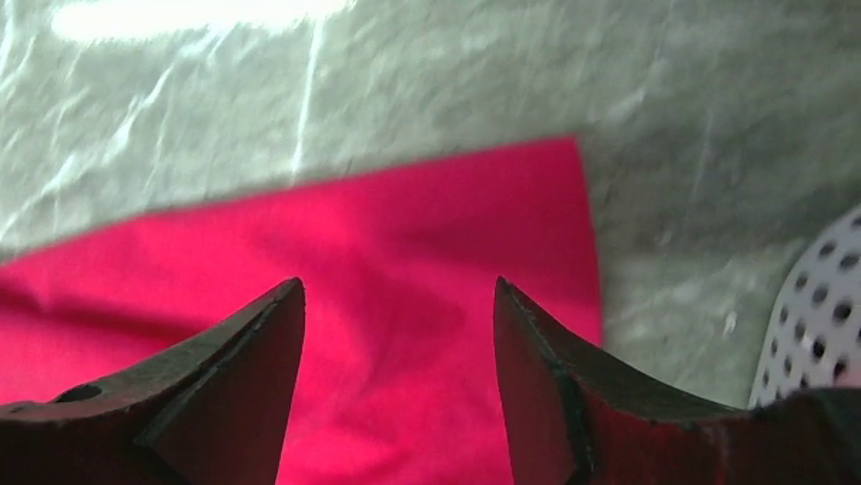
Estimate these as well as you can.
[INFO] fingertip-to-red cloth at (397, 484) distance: 4 inches.
